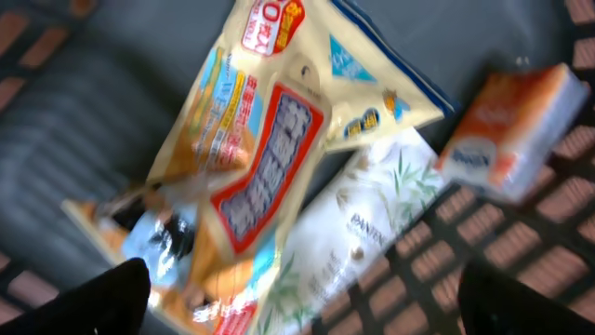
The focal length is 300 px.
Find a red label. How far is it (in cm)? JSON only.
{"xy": [246, 203], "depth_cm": 17.2}
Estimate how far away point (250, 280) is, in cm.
15.8
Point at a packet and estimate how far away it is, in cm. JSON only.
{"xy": [525, 106], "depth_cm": 17.1}
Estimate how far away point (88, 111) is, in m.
0.188
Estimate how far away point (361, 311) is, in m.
0.201
